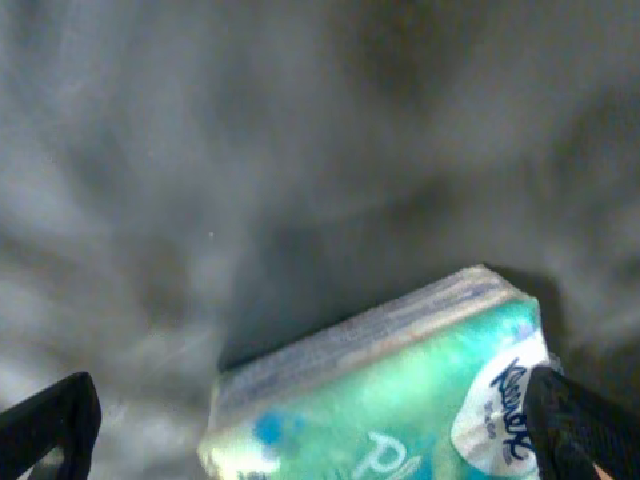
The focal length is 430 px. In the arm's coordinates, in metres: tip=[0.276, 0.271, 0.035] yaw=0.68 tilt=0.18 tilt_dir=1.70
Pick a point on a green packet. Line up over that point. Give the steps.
Green packet: at (383, 400)
Where the gripper would land: (311, 394)
Error right in the image ≈ 0.014 m
Error up in the image ≈ 0.001 m
Image right, in the arm's axes = (cos(yaw), sin(yaw)) = (cos(0.68), sin(0.68)) = (0.778, 0.629)
Image up, in the arm's axes = (-sin(yaw), cos(yaw)) = (-0.629, 0.778)
Move = error right * image right + error up * image up = 0.014 * (0.778, 0.629) + 0.001 * (-0.629, 0.778) = (0.010, 0.010) m
Target = tip + move = (0.276, 0.271) + (0.010, 0.010) = (0.286, 0.281) m
Distance to move = sqrt(0.010^2 + 0.010^2) = 0.014 m
Lined up before the move (within 0.02 m)? 0.014 < 0.02, so yes
